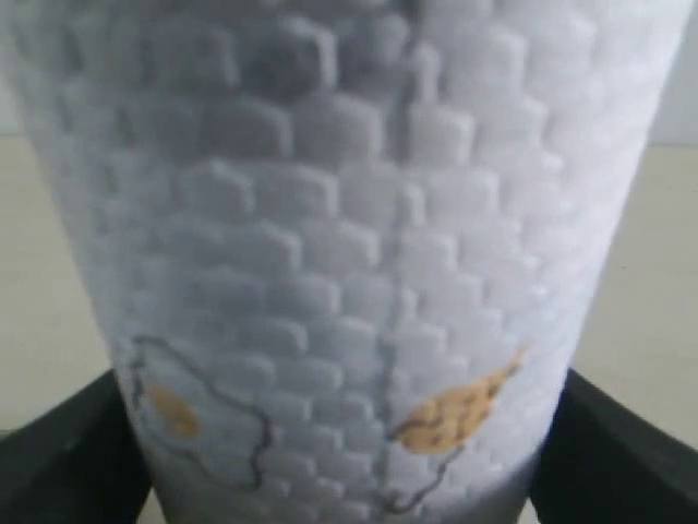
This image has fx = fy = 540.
Which of pixel [337, 401] and pixel [568, 489] is at the greater distance from the camera? Use a full sentence.
Answer:
Given pixel [337, 401] and pixel [568, 489], the farther one from the lens is pixel [568, 489].
Estimate the camera's range to pixel [134, 21]. Use a full sentence.
Answer:
Pixel [134, 21] lies at roughly 3.7 cm from the camera.
Give me the direct distance from pixel [606, 389] to pixel [568, 489]. Use a full sentence.
Answer:
The real-world distance between pixel [606, 389] and pixel [568, 489] is approximately 21.7 cm.
Work out how far pixel [34, 228] is from the camera's viewpoint. Use a full sentence.
Answer:
Seen from the camera, pixel [34, 228] lies at a depth of 40.5 cm.
please estimate depth for pixel [606, 389]
Use a full sentence.
Answer:
Seen from the camera, pixel [606, 389] lies at a depth of 27.5 cm.
Give me the depth of pixel [364, 34]. Use a full sentence.
Answer:
In camera coordinates, pixel [364, 34] has a depth of 3.5 cm.
